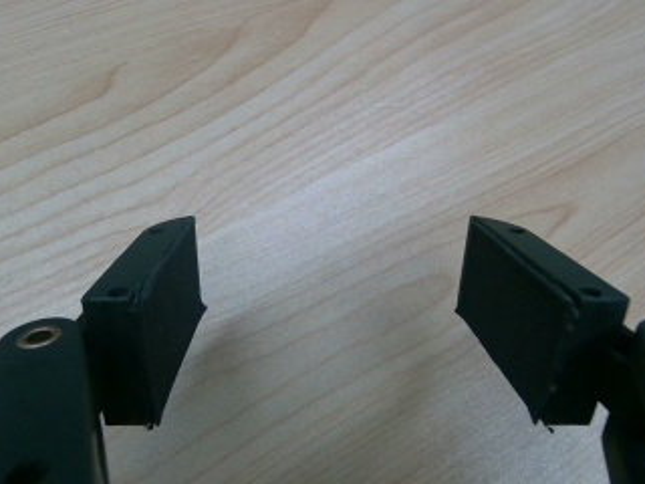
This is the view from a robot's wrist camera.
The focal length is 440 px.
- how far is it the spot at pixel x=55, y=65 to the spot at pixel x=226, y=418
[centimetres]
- I'd say 14.5 centimetres.
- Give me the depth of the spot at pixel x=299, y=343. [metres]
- 0.113 metres from the camera.
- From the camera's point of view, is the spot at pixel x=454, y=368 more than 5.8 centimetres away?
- yes
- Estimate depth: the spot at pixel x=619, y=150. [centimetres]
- Maybe 15.6 centimetres.
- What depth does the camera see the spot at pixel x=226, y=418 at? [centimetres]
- Roughly 10.3 centimetres from the viewpoint.
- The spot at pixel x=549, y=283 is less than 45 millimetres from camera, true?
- no
